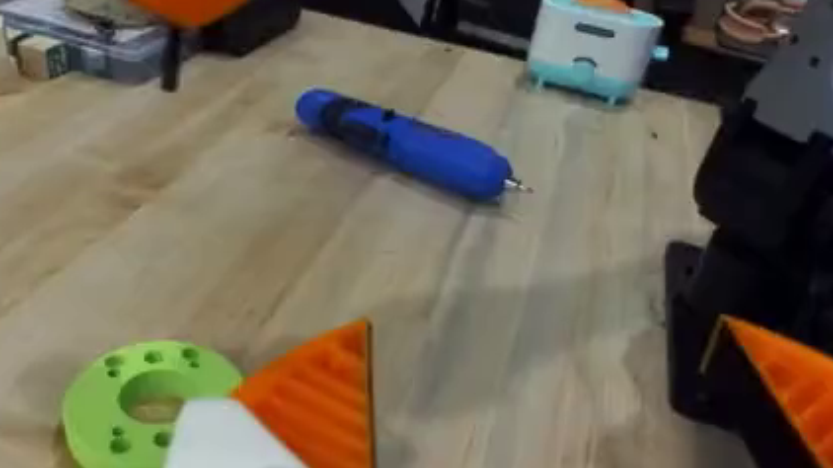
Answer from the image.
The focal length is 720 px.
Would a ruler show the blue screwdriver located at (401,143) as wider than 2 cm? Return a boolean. True
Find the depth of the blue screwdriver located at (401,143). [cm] Approximately 59.7 cm.
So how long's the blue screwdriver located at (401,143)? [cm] It measures roughly 21.3 cm.
